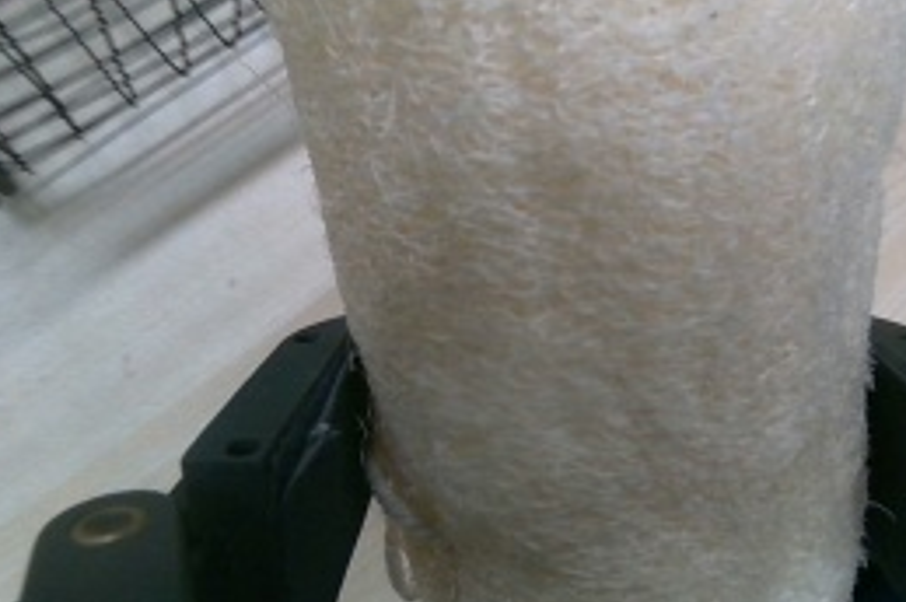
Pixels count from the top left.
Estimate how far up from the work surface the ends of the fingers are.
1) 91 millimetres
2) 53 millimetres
1) 91 millimetres
